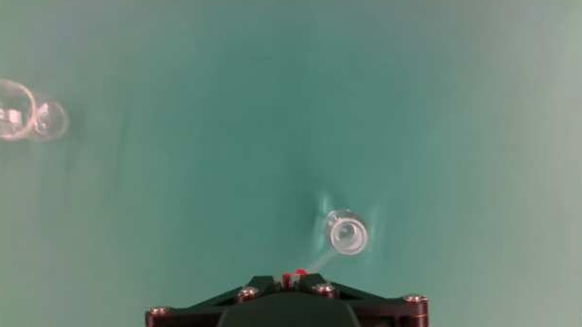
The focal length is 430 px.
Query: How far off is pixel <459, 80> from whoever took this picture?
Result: 51.1 cm
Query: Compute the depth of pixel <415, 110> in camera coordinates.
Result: 51.2 cm
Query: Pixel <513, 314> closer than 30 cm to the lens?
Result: No
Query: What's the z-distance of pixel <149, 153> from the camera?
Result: 52.3 cm
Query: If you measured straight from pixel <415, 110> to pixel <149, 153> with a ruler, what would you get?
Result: 32.0 cm
